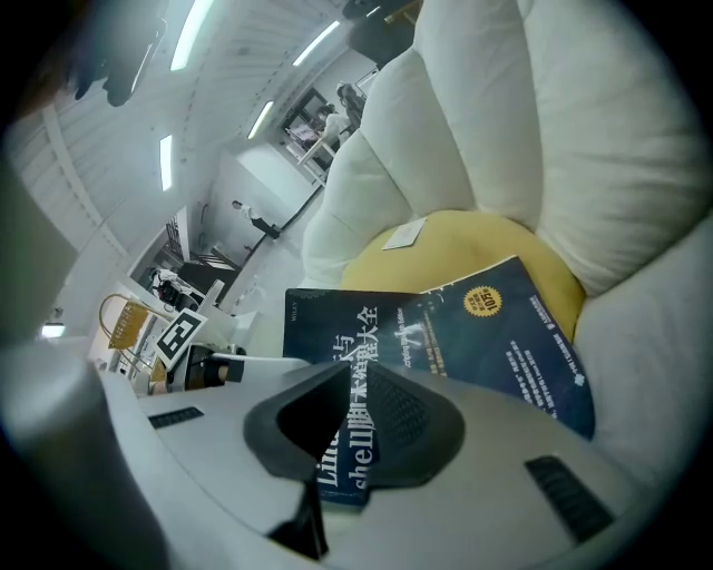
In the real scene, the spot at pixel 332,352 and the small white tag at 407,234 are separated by twenty-two centimetres, point to point.
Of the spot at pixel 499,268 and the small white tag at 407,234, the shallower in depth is the spot at pixel 499,268.
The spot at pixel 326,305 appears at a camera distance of fifteen centimetres.
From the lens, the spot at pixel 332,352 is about fourteen centimetres away.
